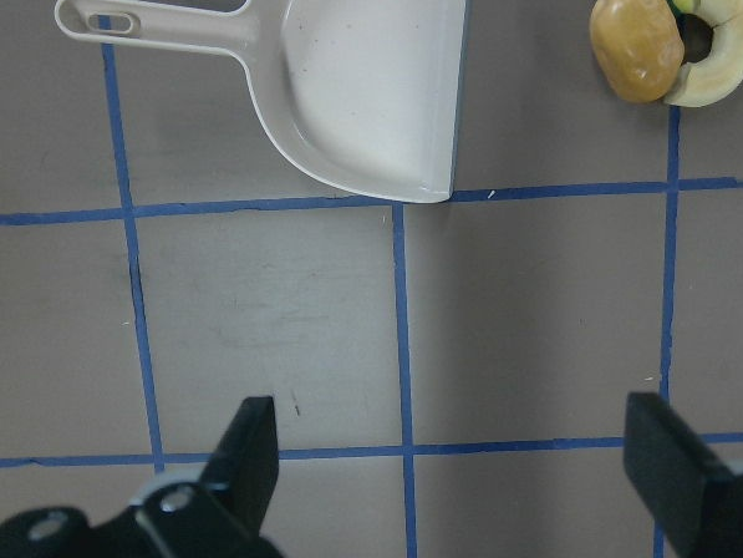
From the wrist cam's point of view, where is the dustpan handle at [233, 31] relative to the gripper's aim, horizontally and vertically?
left 14.7cm / up 14.5cm
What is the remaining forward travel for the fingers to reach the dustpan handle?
30.1cm
